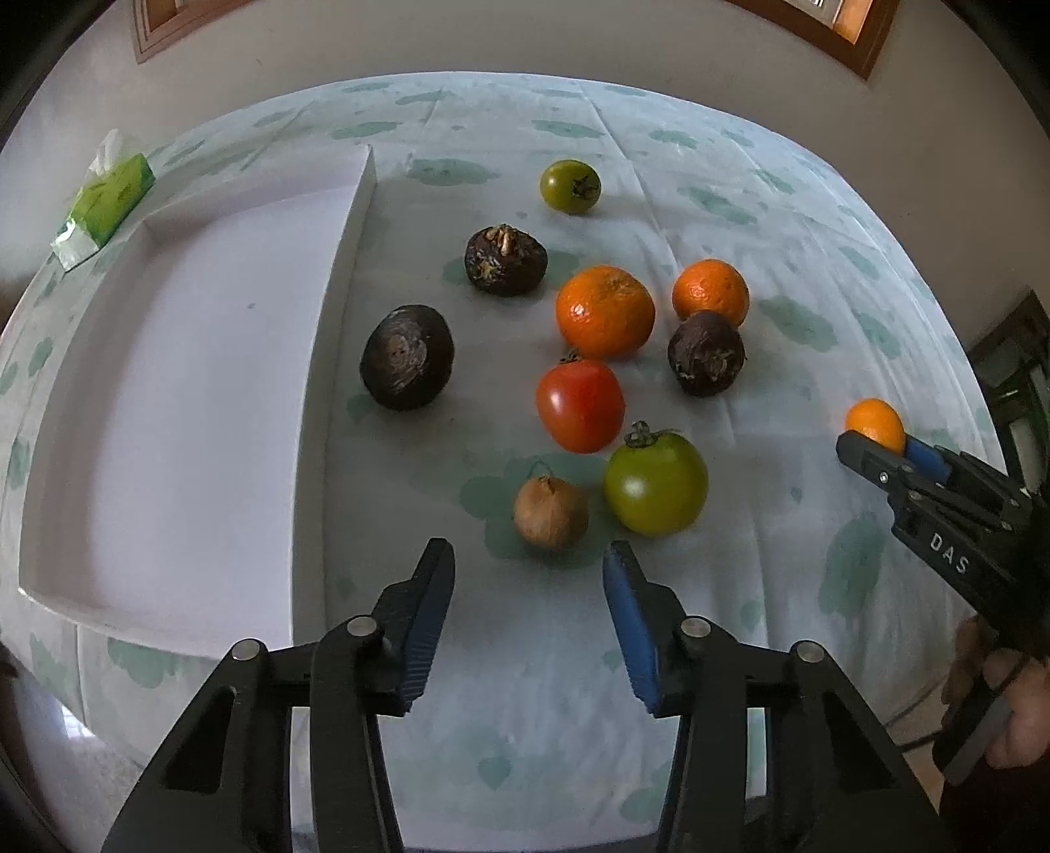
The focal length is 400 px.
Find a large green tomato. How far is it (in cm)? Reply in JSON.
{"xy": [657, 475], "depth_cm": 12.2}
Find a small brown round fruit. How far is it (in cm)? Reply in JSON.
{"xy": [504, 262], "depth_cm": 17.1}
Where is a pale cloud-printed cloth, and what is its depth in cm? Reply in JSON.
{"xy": [526, 745], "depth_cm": 11.1}
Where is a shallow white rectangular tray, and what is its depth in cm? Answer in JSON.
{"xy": [202, 558], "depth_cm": 12.0}
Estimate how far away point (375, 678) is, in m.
0.07
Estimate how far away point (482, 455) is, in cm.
15.2
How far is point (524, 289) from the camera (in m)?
0.18
